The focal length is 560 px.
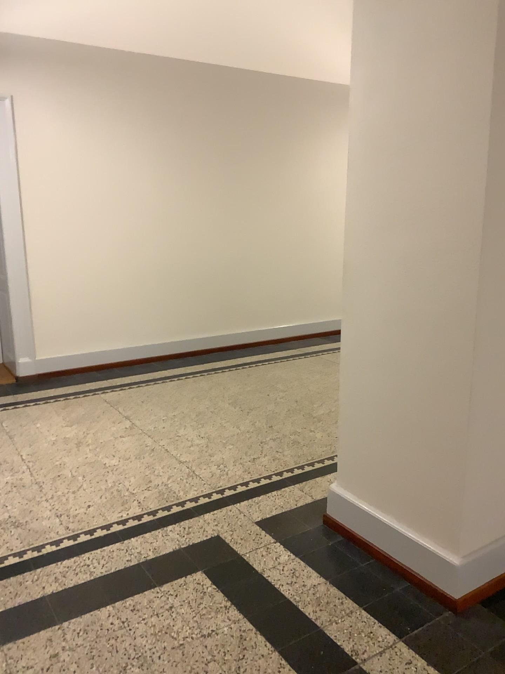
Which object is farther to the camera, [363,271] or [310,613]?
[363,271]

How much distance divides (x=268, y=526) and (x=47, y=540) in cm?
104

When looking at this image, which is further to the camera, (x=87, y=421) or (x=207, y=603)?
(x=87, y=421)

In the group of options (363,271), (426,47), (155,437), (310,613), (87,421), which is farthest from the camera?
(87,421)

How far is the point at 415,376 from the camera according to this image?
2.23m

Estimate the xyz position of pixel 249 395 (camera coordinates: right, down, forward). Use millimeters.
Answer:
(-13, 558, 4797)

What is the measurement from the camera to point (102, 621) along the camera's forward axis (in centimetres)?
210

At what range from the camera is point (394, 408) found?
7.70 ft

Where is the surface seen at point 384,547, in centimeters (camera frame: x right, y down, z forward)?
(58, 95, 244)

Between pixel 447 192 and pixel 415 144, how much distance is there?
241 millimetres

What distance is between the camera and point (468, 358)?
2.00 m

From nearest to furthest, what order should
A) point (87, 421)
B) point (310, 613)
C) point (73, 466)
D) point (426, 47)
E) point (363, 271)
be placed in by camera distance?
point (426, 47) → point (310, 613) → point (363, 271) → point (73, 466) → point (87, 421)

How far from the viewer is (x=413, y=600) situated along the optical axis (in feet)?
7.27

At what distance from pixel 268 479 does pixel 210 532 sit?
62 cm

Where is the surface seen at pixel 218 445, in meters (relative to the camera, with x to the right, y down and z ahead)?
(-0.22, 0.77, 3.74)

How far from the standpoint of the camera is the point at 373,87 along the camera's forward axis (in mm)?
2271

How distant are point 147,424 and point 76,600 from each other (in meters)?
1.93

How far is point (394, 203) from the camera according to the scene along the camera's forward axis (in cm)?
223

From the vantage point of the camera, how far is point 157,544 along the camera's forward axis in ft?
8.52

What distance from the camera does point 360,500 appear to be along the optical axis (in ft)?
8.50

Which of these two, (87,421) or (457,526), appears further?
(87,421)

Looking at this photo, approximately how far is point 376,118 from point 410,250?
56cm

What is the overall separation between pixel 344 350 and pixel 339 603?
104cm
